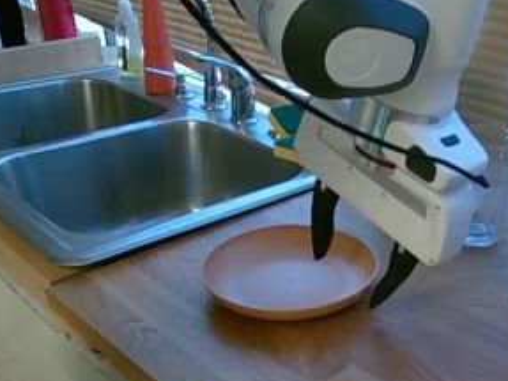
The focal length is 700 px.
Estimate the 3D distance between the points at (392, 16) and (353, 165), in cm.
18.3
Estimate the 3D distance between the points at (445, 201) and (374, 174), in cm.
8.7
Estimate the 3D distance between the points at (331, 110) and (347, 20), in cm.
17.6
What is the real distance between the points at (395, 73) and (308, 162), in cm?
19.4
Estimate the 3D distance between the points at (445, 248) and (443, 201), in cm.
4.5
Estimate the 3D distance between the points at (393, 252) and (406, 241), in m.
0.028
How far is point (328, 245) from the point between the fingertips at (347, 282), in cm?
4.5
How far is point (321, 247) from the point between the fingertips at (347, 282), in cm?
4.6
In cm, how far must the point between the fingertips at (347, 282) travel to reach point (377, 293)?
5.4
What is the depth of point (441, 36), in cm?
51.7
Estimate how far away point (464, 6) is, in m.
0.507
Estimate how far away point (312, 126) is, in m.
0.661
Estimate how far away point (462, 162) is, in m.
0.567
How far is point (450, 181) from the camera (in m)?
0.557
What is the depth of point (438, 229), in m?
0.589
